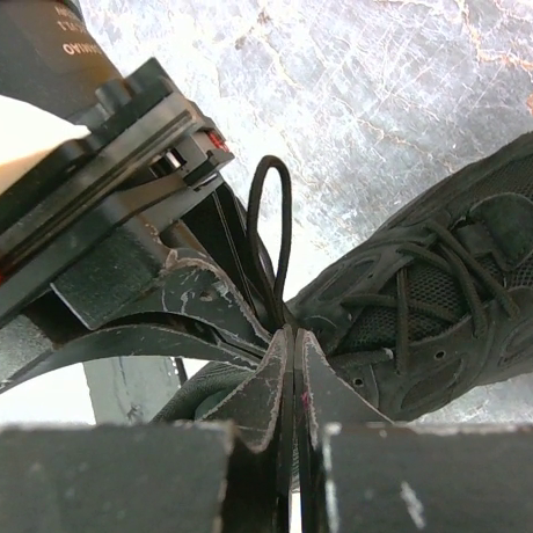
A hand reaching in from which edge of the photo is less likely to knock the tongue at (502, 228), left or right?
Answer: Left
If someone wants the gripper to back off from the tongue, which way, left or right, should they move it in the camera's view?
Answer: Left
